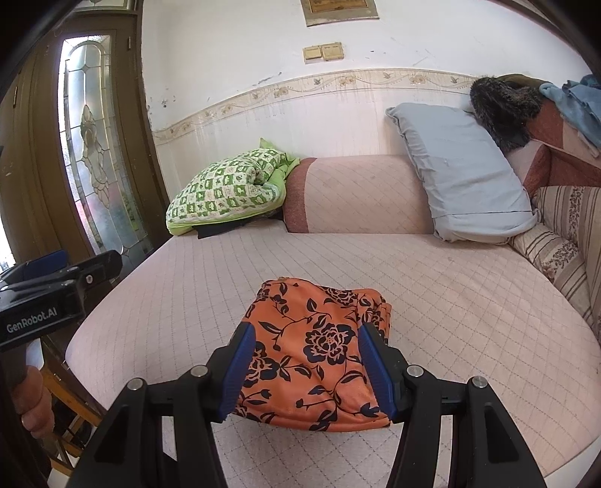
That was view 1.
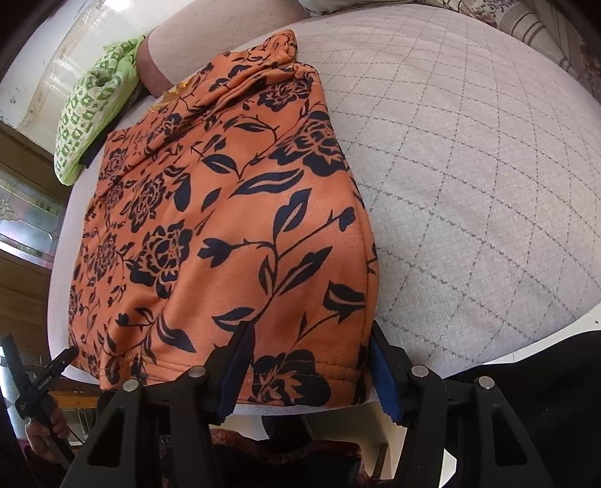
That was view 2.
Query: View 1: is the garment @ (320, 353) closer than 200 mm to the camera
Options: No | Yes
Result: No
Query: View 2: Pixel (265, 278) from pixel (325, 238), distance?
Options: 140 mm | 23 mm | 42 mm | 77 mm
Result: 42 mm
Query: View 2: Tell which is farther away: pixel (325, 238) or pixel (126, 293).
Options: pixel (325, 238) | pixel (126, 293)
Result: pixel (126, 293)
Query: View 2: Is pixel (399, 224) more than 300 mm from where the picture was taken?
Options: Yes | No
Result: No
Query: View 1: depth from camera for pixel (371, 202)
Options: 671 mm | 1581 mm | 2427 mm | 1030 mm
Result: 671 mm
